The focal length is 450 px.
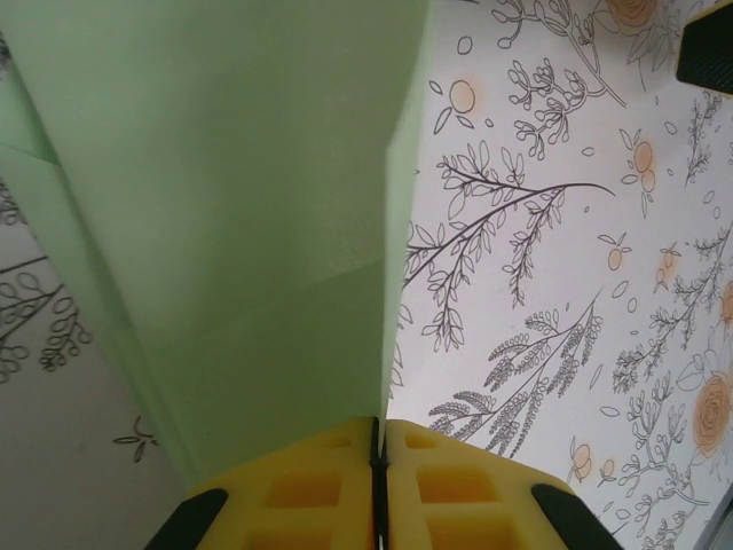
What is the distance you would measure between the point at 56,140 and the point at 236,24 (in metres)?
0.040

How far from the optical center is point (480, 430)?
0.439 feet

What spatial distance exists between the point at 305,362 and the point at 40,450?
0.164 feet

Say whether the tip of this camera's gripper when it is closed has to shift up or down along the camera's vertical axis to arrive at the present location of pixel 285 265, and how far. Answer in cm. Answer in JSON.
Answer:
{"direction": "up", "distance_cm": 3.7}

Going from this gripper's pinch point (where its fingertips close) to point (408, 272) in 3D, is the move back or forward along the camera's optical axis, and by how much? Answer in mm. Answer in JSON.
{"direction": "forward", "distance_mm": 22}

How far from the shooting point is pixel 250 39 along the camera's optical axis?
0.293 ft

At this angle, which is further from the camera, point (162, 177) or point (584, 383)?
point (584, 383)

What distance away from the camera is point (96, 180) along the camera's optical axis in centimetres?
7.8

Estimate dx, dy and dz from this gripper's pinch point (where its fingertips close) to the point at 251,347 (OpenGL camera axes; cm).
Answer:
(-2.7, 1.9, 0.0)

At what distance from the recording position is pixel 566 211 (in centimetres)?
14.8

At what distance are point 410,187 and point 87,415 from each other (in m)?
0.085

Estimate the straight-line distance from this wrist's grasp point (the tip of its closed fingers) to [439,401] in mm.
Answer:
35

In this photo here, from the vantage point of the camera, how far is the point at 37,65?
0.072 meters

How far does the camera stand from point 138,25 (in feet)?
0.258

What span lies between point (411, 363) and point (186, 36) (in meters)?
0.089

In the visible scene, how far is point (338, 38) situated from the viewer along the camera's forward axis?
4.01 inches

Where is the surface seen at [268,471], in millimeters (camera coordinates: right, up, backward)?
(-16, -30, -69)

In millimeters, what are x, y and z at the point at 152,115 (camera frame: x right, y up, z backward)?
(-40, 29, -81)

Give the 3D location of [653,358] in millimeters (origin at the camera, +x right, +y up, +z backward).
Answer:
(118, -34, -185)

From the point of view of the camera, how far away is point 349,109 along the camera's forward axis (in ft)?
0.343

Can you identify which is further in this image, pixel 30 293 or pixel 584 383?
pixel 584 383

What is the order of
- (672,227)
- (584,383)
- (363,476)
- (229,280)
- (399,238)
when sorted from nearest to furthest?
(363,476)
(229,280)
(399,238)
(584,383)
(672,227)

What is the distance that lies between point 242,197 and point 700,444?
24.4 cm

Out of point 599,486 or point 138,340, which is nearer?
point 138,340

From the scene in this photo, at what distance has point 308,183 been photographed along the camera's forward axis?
9.9 cm

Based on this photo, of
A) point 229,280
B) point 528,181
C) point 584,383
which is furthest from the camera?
point 584,383

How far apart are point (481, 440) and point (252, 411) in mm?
74
